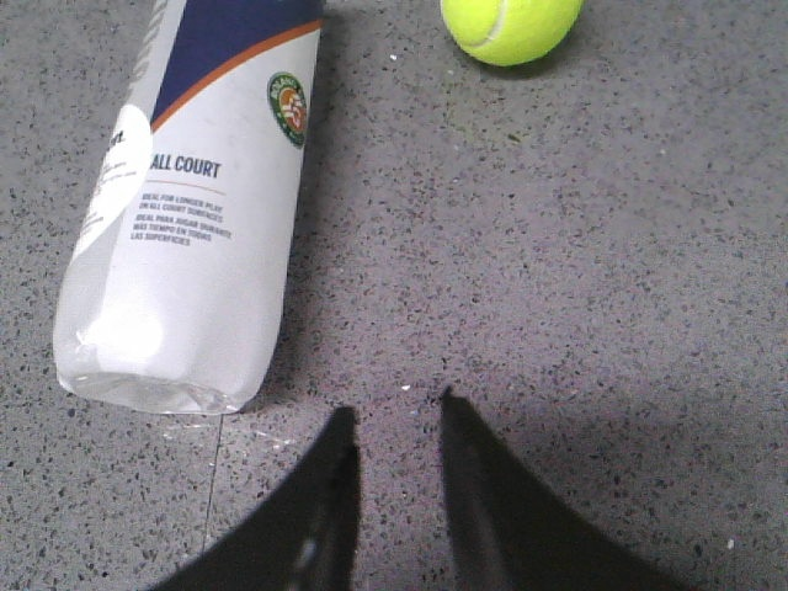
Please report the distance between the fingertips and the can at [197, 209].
12.3 cm
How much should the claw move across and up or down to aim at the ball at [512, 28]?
Right: 5.1 cm, up: 8.1 cm
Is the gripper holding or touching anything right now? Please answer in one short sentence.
No, the gripper's dark fingers are open with nothing between them.
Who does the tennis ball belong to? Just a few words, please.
Can't tell from the photo.
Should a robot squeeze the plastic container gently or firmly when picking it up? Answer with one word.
Gently
